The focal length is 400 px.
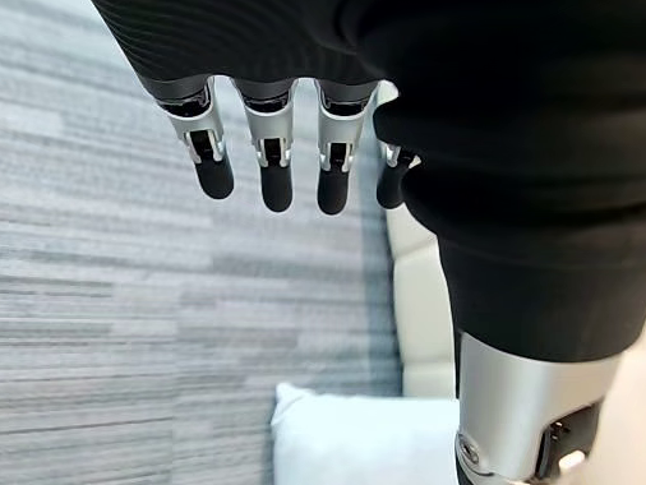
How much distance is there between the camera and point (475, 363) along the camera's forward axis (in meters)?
0.066

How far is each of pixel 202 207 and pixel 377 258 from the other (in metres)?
0.350

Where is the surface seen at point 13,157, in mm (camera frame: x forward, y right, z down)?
(526, -412, -112)

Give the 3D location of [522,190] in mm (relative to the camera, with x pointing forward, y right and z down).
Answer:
(50, 24, -6)

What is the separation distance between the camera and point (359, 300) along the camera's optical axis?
29.31 inches

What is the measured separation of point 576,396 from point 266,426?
601mm

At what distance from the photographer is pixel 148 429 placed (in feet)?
1.660

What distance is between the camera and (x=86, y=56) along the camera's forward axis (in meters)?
0.619

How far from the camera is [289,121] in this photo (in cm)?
16.0

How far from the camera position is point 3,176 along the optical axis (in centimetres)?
51.3

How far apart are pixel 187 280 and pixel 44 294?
0.597 feet

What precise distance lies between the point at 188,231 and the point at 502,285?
609 mm

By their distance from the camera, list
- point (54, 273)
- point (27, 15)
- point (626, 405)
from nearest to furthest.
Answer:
point (626, 405), point (54, 273), point (27, 15)

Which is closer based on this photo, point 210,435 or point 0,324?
point 0,324

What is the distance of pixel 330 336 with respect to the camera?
69.0 centimetres

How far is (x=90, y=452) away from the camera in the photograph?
46.7 cm

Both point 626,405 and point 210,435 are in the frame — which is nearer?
point 626,405

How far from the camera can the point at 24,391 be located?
17.86 inches

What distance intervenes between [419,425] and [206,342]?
1.054ft

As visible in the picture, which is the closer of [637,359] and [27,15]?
[637,359]

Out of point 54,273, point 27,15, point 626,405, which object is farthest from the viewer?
point 27,15

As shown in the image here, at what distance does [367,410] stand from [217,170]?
0.428 meters

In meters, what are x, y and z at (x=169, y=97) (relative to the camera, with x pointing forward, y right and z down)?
(0.124, -0.047, -0.044)
